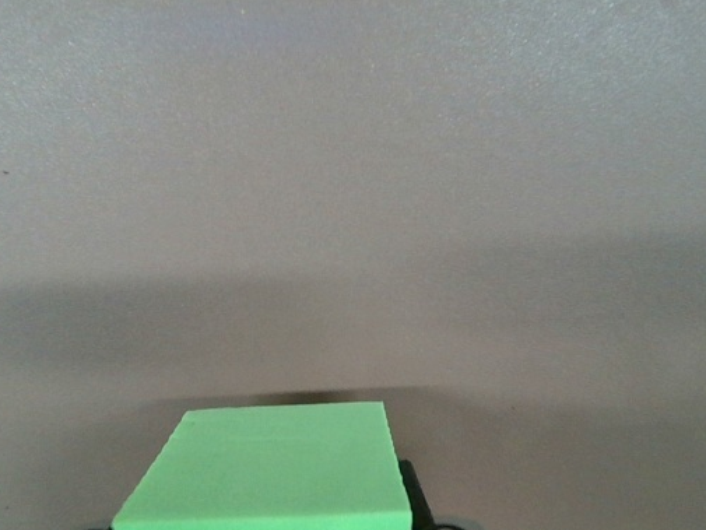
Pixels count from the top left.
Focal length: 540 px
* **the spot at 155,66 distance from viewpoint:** 0.172 m
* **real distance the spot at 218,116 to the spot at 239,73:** 0.015 m
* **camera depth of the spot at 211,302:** 0.186 m
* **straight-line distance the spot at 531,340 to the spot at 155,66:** 0.154 m
